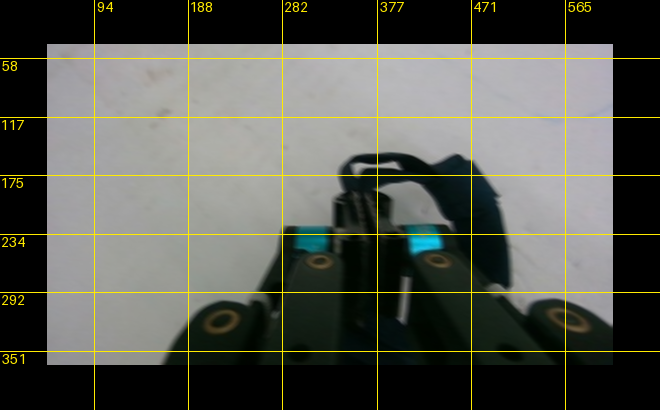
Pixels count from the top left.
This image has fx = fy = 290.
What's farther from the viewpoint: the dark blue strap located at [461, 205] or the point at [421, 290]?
The dark blue strap located at [461, 205], I'd say.
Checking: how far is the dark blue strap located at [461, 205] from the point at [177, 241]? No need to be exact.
Approximately 141 mm.
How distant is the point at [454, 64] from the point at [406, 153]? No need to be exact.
I'd say 63 mm.
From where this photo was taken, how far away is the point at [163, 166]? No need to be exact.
Close to 170 mm.
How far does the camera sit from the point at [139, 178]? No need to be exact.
It's roughly 170 mm from the lens.
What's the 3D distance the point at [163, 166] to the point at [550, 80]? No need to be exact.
224 mm
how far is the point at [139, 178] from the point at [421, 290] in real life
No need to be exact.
They're about 172 mm apart.
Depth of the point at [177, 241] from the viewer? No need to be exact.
Roughly 156 mm from the viewpoint.
